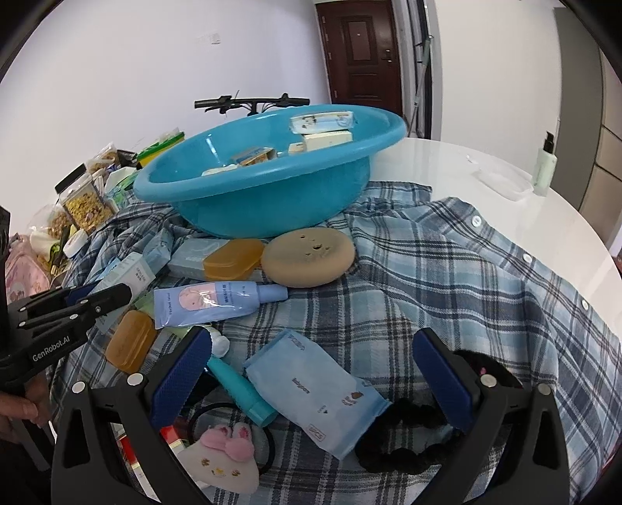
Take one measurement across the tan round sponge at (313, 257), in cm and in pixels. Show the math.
Physical size: about 7.9 cm
Edges: (261, 264), (355, 252)
Apparent size = sqrt((355 - 261)^2 + (264 - 252)^2) = 95 px
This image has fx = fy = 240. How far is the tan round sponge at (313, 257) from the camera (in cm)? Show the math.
Distance from the camera = focal length * physical size / apparent size = 240 * 7.9 / 95 = 20.0 cm
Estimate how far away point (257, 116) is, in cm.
38.6
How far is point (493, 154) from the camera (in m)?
1.14
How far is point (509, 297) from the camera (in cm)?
14.7
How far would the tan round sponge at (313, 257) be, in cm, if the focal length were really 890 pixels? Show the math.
Distance from the camera = focal length * physical size / apparent size = 890 * 7.9 / 95 = 74.0 cm
